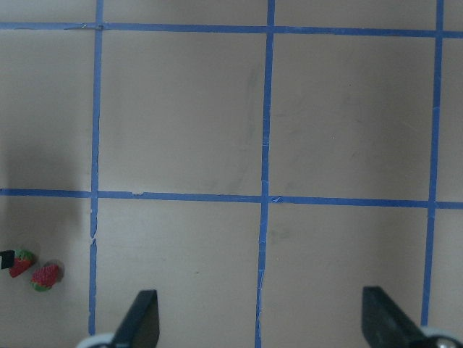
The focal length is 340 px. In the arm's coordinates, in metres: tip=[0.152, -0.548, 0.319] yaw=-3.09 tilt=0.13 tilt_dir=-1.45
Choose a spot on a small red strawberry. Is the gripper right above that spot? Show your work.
Small red strawberry: pixel (24, 259)
Going straight down, the gripper lands at: (246, 221)
Gap right in the image ≈ -0.311 m
Gap up in the image ≈ -0.045 m
Image right, in the arm's axes = (cos(yaw), sin(yaw)) = (cos(-3.09), sin(-3.09)) = (-0.999, -0.052)
Image up, in the arm's axes = (-sin(yaw), cos(yaw)) = (0.052, -0.999)
Move = gap right × image right + gap up × image up = -0.311 × (-0.999, -0.052) + (-0.045) × (0.052, -0.999) = (0.308, 0.061) m
Goal = tip + move = (0.152, -0.548) + (0.308, 0.061) = (0.460, -0.487) m
Length of the move = √(0.308² + 0.061²) = 0.314 m
Lined up (within 0.02 m)? 0.314 ≥ 0.02, so no
